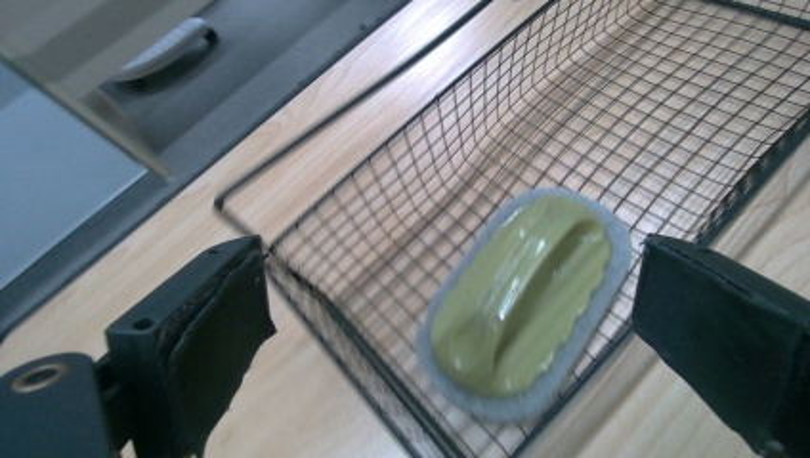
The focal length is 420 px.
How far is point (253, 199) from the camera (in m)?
0.337
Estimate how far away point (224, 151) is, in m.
1.302
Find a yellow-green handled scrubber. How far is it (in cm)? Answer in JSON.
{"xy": [522, 300], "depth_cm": 20.0}
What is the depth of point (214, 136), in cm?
134.8
